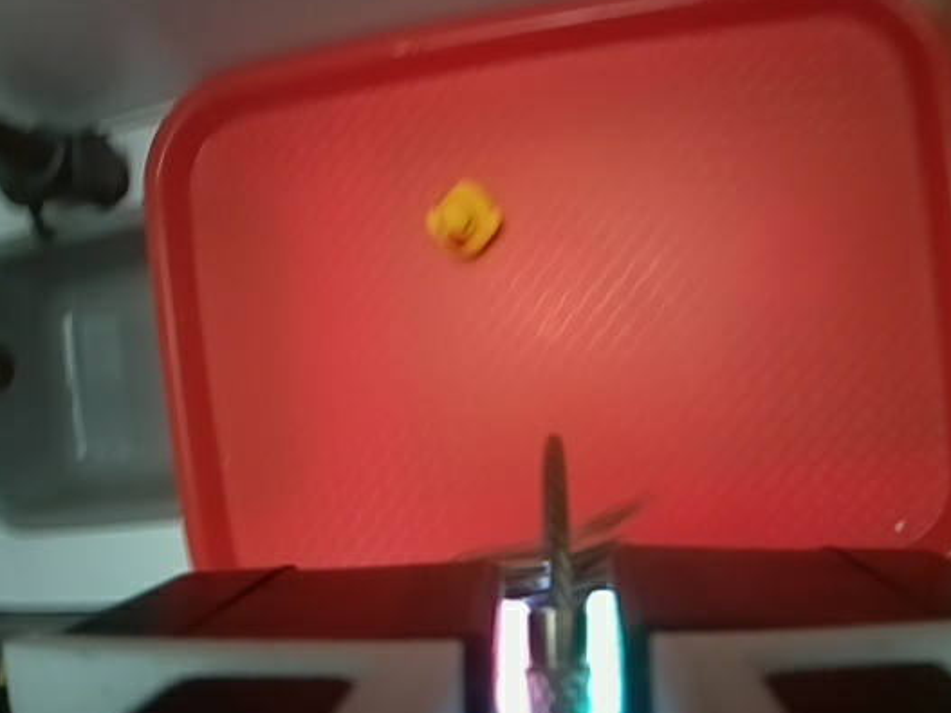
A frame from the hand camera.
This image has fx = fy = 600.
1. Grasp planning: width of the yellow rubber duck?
about 3.2 centimetres
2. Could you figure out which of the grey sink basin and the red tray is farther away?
the grey sink basin
